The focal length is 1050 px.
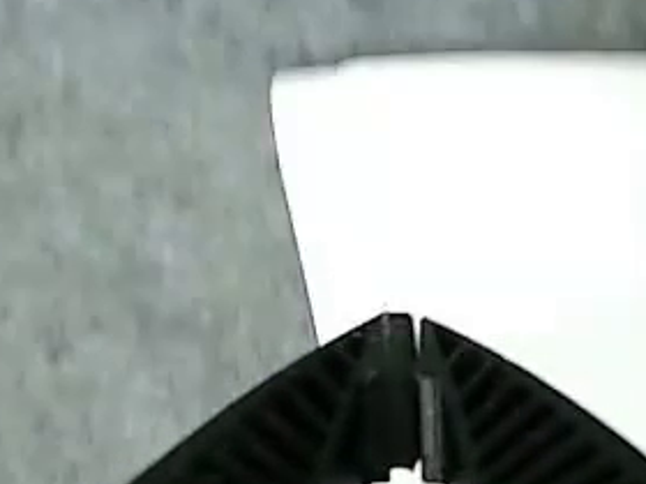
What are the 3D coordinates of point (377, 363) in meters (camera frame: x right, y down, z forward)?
(0.006, 0.014, 0.122)

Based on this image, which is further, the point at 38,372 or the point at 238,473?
the point at 38,372

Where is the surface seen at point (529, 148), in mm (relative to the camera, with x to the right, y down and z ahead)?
(37, -17, 183)

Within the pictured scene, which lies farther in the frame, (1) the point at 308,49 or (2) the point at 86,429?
(2) the point at 86,429

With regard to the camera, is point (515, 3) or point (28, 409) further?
point (28, 409)

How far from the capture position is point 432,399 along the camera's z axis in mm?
120

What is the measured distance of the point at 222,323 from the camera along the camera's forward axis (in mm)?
210

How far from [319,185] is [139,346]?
0.052m

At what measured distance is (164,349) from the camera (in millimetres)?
215

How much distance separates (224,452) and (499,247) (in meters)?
0.101

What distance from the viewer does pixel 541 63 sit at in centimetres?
17.5

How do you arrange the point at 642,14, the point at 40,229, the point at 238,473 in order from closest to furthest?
the point at 238,473 < the point at 642,14 < the point at 40,229

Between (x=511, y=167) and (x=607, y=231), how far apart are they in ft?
0.075

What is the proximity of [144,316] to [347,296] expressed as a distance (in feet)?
0.131

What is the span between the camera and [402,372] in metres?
0.122

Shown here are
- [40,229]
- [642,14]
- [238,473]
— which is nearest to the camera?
[238,473]

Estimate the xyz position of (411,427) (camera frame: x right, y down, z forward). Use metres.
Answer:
(0.010, 0.021, 0.122)

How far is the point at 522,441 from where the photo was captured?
0.104m

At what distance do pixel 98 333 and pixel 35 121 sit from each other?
0.150 ft

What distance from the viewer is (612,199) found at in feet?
0.614

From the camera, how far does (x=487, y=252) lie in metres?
0.195

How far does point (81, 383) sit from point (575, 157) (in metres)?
0.109

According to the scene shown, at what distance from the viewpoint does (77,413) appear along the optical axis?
225 mm
